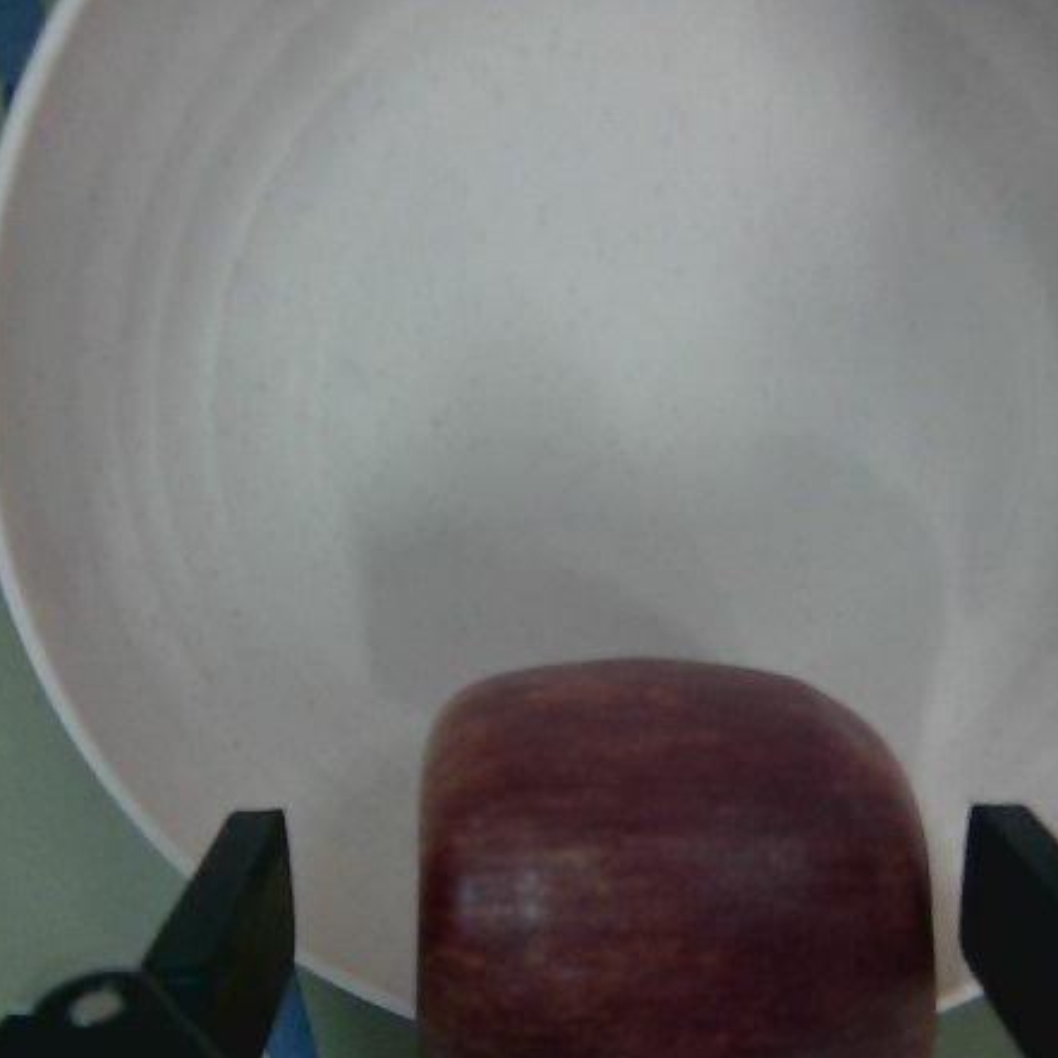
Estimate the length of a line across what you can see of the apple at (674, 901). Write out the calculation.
Actual size ≈ 5.9 cm
Edge pixels: (422, 901), (929, 901)
Size in pixels = 929 - 422 = 507 px
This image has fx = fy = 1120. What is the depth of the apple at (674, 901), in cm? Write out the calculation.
Depth = focal length * actual size / size in pixels = 1120 * 5.9 / 507 = 13.0 cm
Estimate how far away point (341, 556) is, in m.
0.187
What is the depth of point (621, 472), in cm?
18.3
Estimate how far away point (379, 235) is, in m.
0.171
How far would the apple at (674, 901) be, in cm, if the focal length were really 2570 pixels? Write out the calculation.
Depth = focal length * actual size / size in pixels = 2570 * 5.9 / 507 = 29.9 cm
